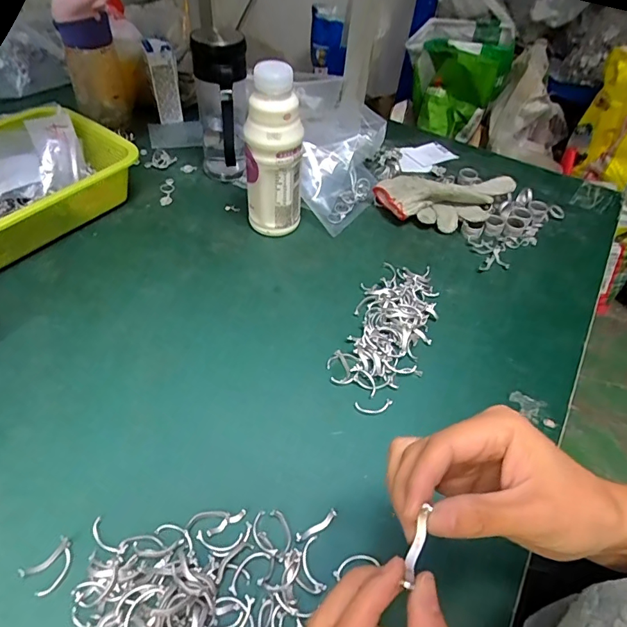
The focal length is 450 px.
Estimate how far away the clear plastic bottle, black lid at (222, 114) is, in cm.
60.7
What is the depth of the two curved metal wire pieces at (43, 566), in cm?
32.2
